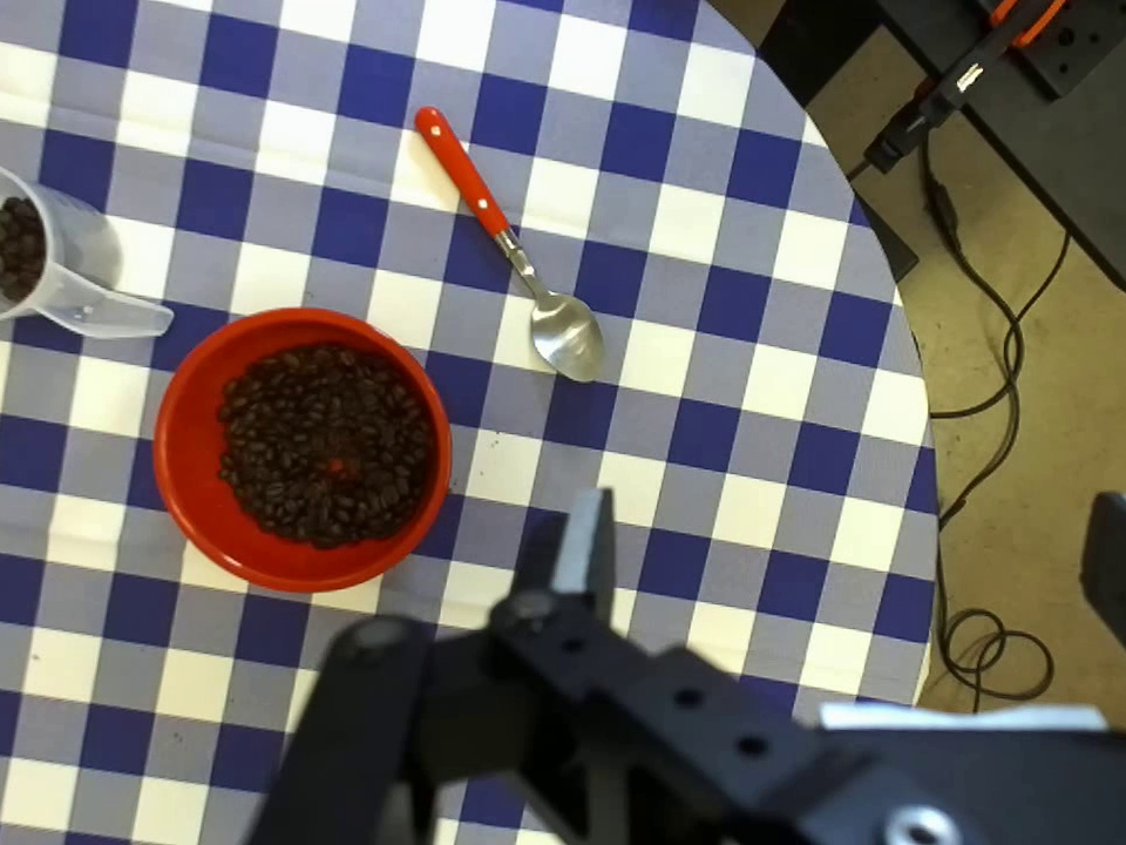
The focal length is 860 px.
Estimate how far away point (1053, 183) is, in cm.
54.0
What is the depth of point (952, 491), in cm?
140.8
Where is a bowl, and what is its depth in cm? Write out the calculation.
Pixel: (189, 451)
Edge pixels: (302, 308), (302, 593)
Apparent size = 593 - 308 = 285 px
Real size: about 16.1 cm
Distance = focal length * real size / apparent size = 860 * 16.1 / 285 = 48.6 cm
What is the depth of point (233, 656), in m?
0.55
